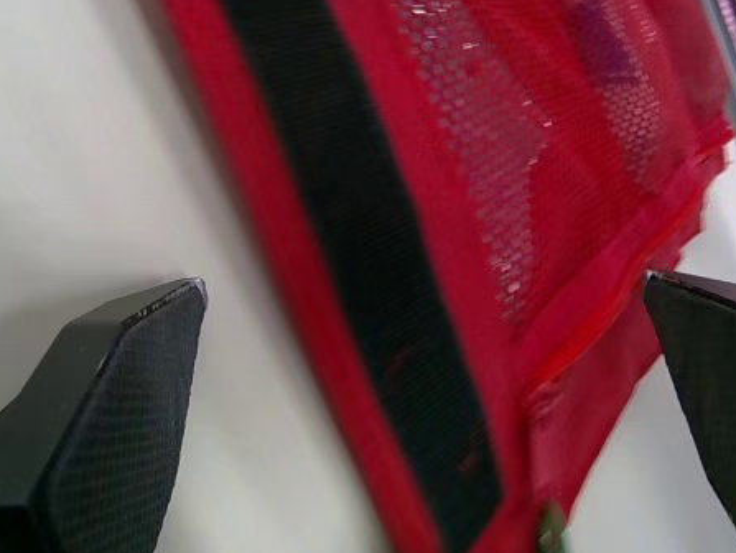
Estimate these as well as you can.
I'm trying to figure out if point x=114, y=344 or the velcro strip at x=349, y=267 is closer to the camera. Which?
point x=114, y=344

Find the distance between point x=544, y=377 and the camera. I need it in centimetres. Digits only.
15

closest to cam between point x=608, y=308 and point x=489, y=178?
point x=489, y=178

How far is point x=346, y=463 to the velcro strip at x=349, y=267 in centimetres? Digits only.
3

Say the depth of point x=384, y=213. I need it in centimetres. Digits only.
12

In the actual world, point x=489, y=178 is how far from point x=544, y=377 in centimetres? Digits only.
5

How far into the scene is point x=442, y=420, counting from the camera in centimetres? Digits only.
12

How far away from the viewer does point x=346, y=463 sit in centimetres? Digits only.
11

